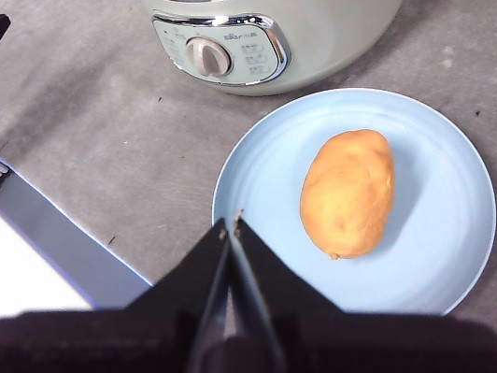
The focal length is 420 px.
Suppose the potato gets nudged to the left in the picture; would it end up more centred?
Answer: yes
To group a napkin with the potato, which side of the photo, left or right, should it be placed on?
Answer: right
